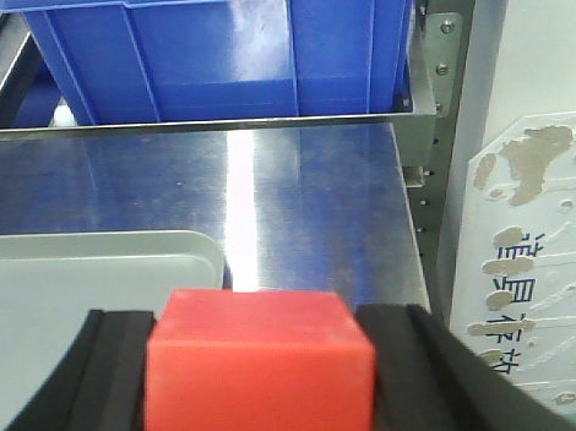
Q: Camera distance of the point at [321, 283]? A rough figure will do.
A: 0.40 meters
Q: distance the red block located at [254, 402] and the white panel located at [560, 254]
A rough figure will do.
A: 0.97 meters
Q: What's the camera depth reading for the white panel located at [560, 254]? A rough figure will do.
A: 0.96 meters
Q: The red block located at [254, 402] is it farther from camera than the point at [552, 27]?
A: No
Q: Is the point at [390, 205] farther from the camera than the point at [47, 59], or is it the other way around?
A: The point at [47, 59]
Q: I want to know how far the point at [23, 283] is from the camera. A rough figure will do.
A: 0.43 meters
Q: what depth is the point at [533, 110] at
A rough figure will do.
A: 0.80 meters
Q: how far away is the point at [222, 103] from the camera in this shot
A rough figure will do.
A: 0.55 meters
